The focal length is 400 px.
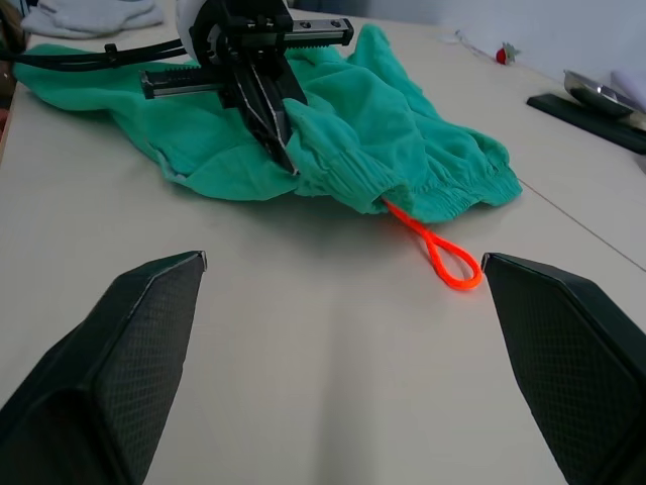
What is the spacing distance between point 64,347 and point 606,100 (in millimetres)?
634

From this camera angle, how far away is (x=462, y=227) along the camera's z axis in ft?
0.887

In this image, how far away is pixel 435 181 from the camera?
267mm

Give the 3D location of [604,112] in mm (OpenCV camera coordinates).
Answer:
(378, -172, 525)

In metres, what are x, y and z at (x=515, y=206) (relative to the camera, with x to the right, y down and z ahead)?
(0.153, -0.027, 0.312)

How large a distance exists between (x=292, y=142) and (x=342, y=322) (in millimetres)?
92

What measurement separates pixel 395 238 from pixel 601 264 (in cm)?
14.8

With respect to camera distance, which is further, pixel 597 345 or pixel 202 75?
pixel 202 75

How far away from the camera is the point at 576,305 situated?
0.067m

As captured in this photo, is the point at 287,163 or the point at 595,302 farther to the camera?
the point at 287,163

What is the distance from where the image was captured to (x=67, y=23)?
16.43 inches

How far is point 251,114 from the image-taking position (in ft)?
0.687

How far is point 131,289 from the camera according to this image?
70 millimetres

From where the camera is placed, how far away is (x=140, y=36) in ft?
1.510

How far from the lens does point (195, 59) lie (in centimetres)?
24.0

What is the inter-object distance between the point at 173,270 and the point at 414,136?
19.0 centimetres

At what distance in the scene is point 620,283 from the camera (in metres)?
0.253

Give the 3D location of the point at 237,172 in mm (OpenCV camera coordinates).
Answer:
(-49, -39, 227)

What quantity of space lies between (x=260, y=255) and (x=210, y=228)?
0.036 metres

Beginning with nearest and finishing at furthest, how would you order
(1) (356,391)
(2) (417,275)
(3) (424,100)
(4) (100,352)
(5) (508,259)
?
(4) (100,352), (5) (508,259), (1) (356,391), (2) (417,275), (3) (424,100)

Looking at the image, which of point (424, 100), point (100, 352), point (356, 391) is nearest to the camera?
point (100, 352)

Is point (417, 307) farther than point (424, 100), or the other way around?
point (424, 100)

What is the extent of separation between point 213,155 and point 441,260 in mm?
156
